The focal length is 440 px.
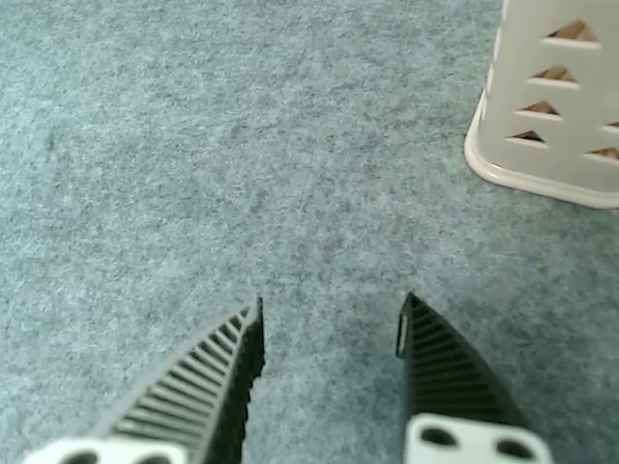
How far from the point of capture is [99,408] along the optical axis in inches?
6.28

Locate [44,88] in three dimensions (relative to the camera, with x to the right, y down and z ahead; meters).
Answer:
(-0.122, -0.066, 0.211)

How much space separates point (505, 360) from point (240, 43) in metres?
0.168

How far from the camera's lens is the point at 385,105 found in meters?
0.178

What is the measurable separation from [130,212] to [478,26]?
6.43 inches

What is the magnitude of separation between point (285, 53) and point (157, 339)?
0.131 meters

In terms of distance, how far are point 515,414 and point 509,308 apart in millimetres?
71

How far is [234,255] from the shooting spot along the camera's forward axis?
0.552ft

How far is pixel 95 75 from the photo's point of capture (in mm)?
209

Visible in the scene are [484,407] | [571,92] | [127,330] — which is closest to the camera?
[484,407]

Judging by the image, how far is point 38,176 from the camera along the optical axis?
0.641ft

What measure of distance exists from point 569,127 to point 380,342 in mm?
87

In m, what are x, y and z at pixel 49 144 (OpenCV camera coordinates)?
(-0.113, -0.037, 0.200)

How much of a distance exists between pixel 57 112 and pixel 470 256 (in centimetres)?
19.0

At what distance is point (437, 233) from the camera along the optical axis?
0.158m

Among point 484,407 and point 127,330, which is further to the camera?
point 127,330

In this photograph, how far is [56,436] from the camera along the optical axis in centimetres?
15.9

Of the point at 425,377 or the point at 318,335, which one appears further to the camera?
the point at 318,335

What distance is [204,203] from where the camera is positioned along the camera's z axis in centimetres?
17.8

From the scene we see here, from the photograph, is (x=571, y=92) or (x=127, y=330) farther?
(x=127, y=330)

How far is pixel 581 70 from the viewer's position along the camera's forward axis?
0.107 meters

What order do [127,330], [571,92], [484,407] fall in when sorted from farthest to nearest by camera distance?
[127,330] → [571,92] → [484,407]

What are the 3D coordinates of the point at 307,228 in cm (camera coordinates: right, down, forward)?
(0.3, 0.1, 16.7)
